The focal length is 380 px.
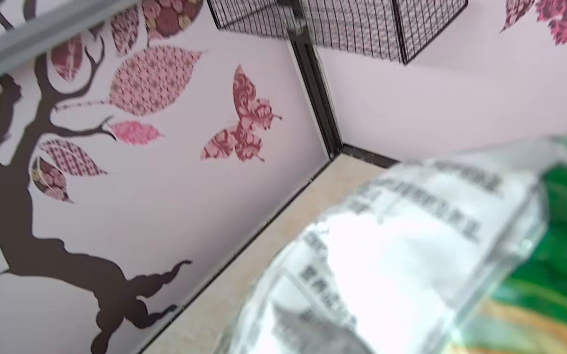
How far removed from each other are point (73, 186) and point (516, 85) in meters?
0.67

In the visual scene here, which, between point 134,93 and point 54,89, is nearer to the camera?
point 54,89

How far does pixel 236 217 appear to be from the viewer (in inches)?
32.33

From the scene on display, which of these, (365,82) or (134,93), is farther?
(365,82)

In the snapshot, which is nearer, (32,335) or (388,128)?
(32,335)

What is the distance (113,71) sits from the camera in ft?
2.01

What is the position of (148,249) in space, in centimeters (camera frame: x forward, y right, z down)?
(72.4, -22.9, 12.0)

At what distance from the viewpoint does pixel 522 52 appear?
1.574 ft

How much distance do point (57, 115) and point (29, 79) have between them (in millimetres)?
52

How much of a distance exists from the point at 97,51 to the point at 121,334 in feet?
1.48

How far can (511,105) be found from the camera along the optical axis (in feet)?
1.76

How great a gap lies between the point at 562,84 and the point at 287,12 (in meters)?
0.40

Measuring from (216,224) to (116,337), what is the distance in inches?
9.67

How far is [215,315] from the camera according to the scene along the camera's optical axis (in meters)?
0.68

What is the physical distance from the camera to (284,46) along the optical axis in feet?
2.57

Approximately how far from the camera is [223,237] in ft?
2.66

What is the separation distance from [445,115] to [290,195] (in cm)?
39.6

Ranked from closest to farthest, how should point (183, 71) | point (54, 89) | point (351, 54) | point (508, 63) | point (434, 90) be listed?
point (508, 63)
point (54, 89)
point (434, 90)
point (183, 71)
point (351, 54)

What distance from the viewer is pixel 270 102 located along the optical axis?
0.80 meters

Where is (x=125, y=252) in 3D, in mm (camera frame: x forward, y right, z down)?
(701, -258, 121)

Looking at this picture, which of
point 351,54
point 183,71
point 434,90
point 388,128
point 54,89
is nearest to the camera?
point 54,89

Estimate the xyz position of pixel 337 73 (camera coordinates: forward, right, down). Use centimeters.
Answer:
(79.2, 11.6, -20.3)

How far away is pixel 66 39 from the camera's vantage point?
1.766 feet
